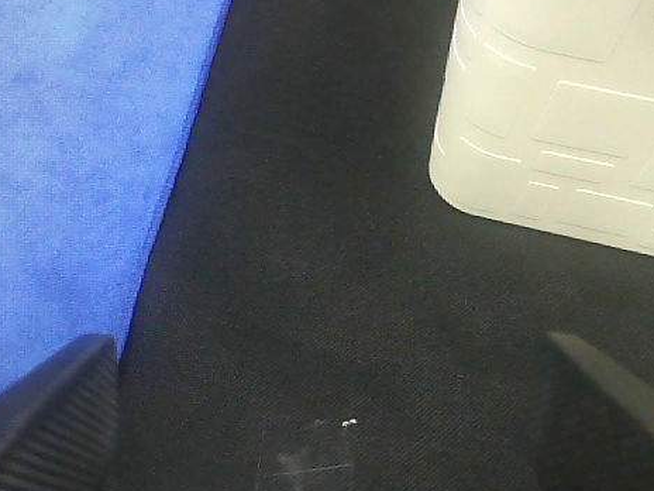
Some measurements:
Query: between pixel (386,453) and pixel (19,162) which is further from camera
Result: pixel (19,162)
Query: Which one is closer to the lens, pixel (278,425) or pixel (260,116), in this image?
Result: pixel (278,425)
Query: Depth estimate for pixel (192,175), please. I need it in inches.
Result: 13.4 in
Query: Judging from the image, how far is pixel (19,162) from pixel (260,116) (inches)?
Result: 4.6 in
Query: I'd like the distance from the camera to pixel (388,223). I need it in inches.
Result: 13.1 in
